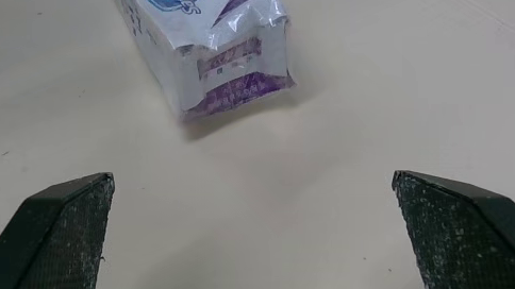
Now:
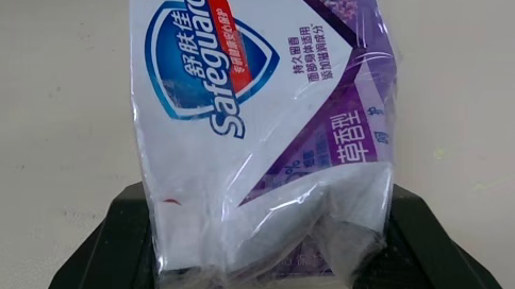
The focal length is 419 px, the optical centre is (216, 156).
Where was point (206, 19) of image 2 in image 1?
out of view
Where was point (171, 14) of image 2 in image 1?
out of view
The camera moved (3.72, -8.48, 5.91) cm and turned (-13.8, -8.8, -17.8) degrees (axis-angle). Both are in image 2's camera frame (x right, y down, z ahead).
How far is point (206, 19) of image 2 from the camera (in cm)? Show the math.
Match in image 1: out of view, so can't triangulate
Estimated depth ≈ 9.0 cm
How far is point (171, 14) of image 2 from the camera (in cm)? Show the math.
Match in image 1: out of view, so can't triangulate
Estimated depth ≈ 9.0 cm
